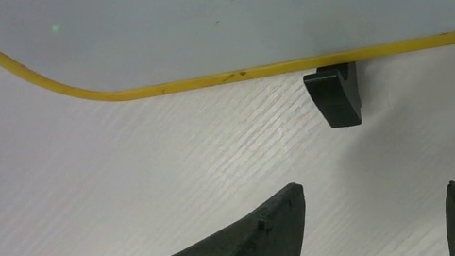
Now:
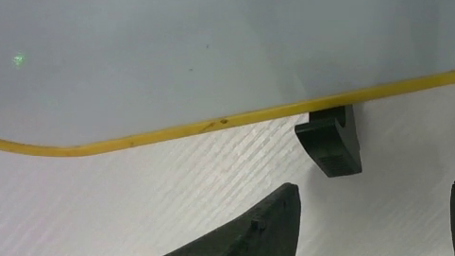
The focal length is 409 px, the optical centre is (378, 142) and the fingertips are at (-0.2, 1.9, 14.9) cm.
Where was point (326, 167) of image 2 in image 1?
[329, 116]
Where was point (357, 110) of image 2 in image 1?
[359, 67]
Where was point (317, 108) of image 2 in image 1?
[324, 64]
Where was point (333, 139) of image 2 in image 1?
[337, 90]
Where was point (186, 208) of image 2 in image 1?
[207, 154]
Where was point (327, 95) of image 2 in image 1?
[333, 52]
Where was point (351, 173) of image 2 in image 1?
[352, 124]
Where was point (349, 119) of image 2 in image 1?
[352, 74]
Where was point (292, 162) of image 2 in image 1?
[301, 117]
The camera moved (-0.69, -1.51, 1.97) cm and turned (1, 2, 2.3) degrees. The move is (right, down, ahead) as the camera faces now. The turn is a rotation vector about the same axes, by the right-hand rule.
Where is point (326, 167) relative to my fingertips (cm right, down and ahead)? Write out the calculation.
Same point in image 1: (329, 116)
Lens distortion: small
Corrected for the turn = (329, 116) rotated by (-1, -2, -2.3) degrees = (314, 125)
Disparity in y = 125 − 167 = -42 px
Pixels from centre = 125 − 142 = -17 px
Depth = (focal length × move down − pixels from centre × move ahead) ÷ disparity = (409 × (-1.51) − (-17) × 1.97) ÷ (-42) = (-617.59 − (-33.49)) ÷ (-42) = -584.1 ÷ (-42) = 13.9 cm
Right of the camera = (x − centre x) × depth ÷ focal length = (326 − 378) × 13.9 ÷ 409 = -1.8 cm
Down from the camera = (y − centre y) × depth ÷ focal length = (167 − 142) × 13.9 ÷ 409 = 0.8 cm
Offset = (right, down, depth) − fingertips = (-1.8, 0.8, 13.9) − (-0.2, 1.9, 14.9) = (-1.6, -1.1, -1.0) cm
Would closing now pinch that exact spot? maybe
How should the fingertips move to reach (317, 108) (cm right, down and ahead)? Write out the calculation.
Same point in image 1: (324, 64)
Lens distortion: small
Corrected for the turn = (324, 64) rotated by (-1, -2, -2.3) degrees = (307, 73)
Disparity in y = 73 − 108 = -35 px
Pixels from centre = 73 − 142 = -69 px
Depth = (focal length × move down − pixels from centre × move ahead) ÷ disparity = (409 × (-1.51) − (-69) × 1.97) ÷ (-35) = (-617.59 − (-135.93)) ÷ (-35) = -481.66 ÷ (-35) = 13.8 cm
Right of the camera = (x − centre x) × depth ÷ focal length = (317 − 378) × 13.8 ÷ 409 = -2.1 cm
Down from the camera = (y − centre y) × depth ÷ focal length = (108 − 142) × 13.8 ÷ 409 = -1.1 cm
Offset = (right, down, depth) − fingertips = (-2.1, -1.1, 13.8) − (-0.2, 1.9, 14.9) = (-1.9, -3.0, -1.1) cm
Would closing now pinch that exact spot? no
